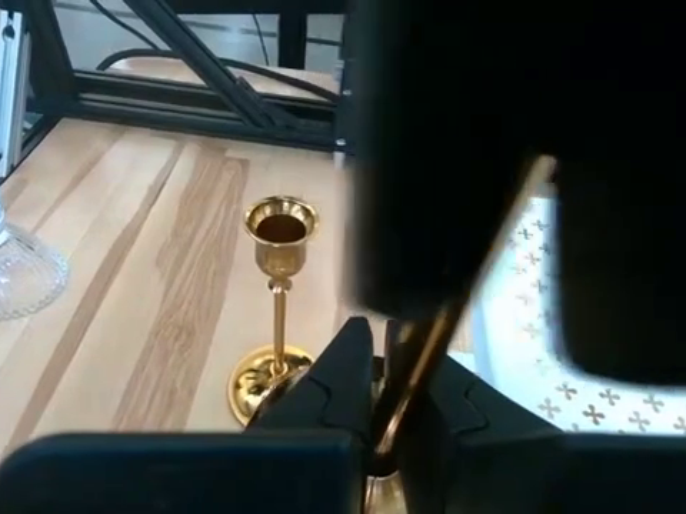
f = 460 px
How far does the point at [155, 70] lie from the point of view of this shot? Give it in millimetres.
563 mm
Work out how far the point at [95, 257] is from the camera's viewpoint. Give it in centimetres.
37.8 cm
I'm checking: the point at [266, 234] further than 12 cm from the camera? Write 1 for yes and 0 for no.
1
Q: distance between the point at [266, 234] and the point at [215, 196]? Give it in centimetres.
26.2 cm
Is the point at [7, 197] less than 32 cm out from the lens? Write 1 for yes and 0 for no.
0
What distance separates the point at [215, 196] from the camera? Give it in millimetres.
446 mm
